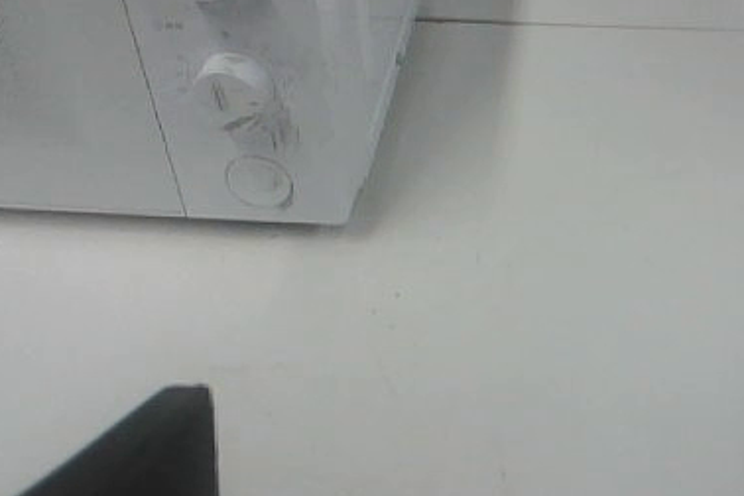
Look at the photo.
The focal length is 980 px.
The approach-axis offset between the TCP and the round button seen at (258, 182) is 39.6 centimetres.
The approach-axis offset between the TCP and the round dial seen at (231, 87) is 35.6 centimetres.
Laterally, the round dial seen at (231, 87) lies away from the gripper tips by 11.6 centimetres left.
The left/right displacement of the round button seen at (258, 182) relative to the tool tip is 11.6 centimetres left.
